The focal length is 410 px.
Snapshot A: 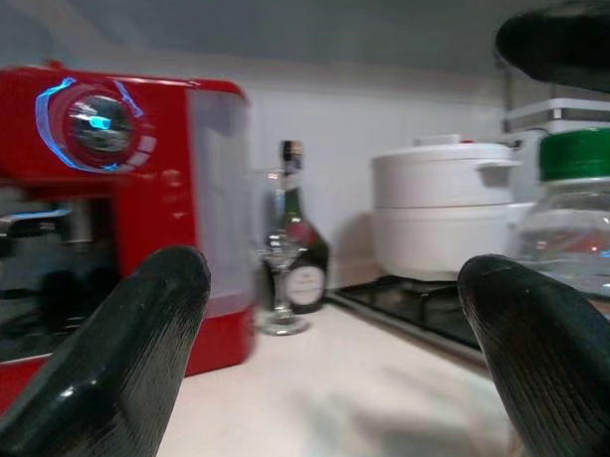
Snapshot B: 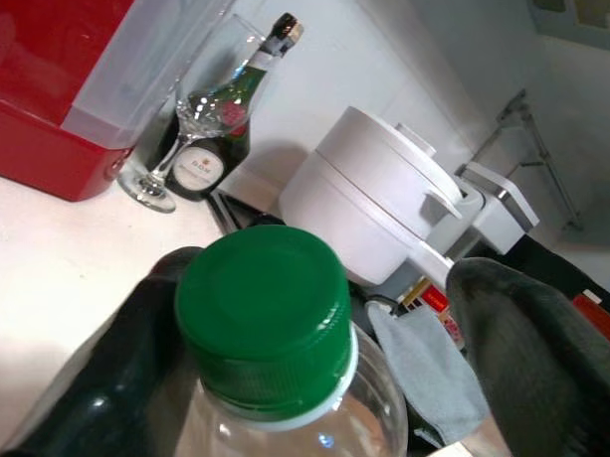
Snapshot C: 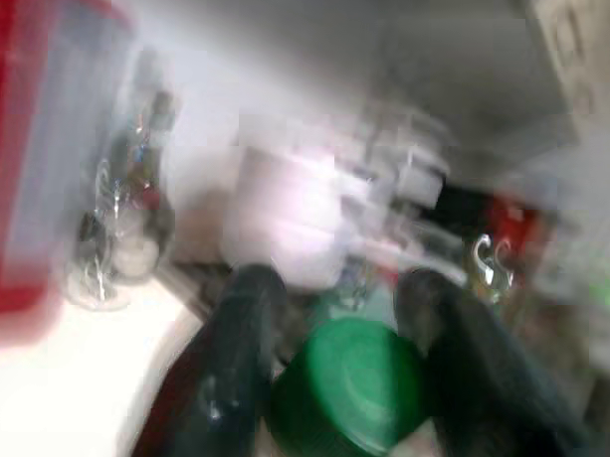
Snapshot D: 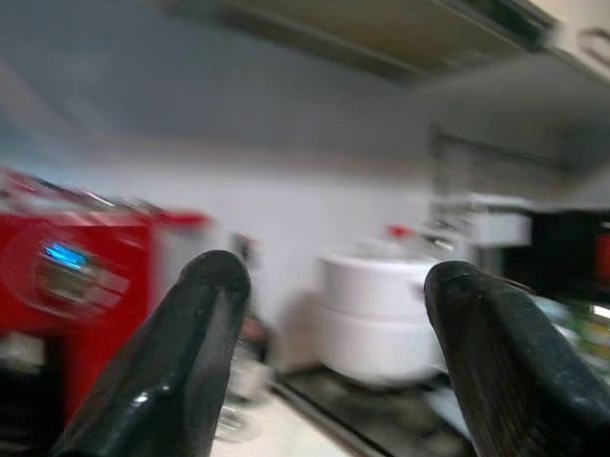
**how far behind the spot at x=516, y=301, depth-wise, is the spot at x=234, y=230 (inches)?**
~23.9 in

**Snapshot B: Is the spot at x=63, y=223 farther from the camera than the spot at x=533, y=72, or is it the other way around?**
the spot at x=533, y=72

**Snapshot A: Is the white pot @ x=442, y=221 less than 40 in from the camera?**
yes

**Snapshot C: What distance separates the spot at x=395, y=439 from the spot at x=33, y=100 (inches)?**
~12.4 in

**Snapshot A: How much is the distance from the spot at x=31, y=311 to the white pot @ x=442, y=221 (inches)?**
~19.3 in

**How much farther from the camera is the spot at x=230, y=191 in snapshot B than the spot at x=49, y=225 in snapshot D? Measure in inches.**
11.0 in

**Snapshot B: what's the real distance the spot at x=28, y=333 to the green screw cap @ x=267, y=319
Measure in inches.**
~7.6 in

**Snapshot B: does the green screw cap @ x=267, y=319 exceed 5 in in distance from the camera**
no

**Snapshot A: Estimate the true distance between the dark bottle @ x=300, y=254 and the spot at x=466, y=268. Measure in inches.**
~17.5 in

